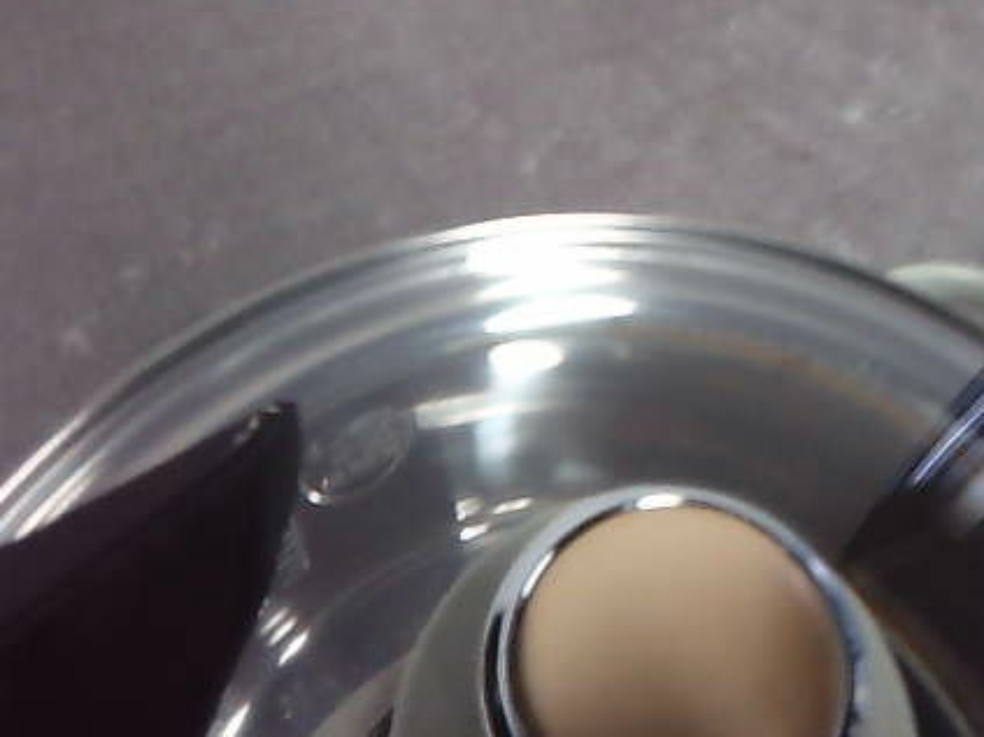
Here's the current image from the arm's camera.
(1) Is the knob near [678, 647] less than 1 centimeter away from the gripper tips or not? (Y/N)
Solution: N
